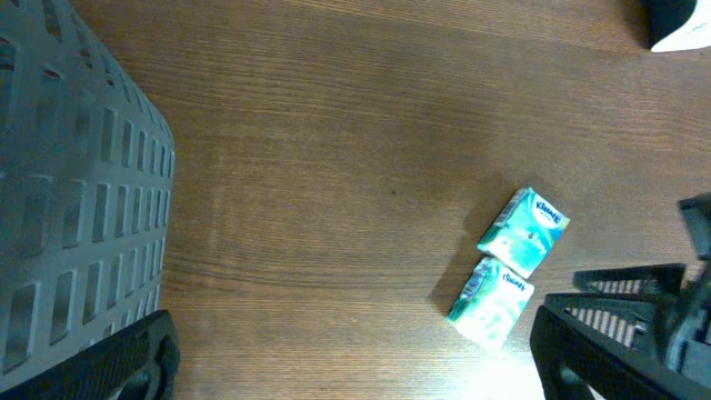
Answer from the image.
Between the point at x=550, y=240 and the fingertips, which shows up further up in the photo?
the point at x=550, y=240

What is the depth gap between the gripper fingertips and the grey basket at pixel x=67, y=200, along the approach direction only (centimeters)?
about 5.3cm

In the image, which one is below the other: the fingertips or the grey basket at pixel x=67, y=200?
the fingertips

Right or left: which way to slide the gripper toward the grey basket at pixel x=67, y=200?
left

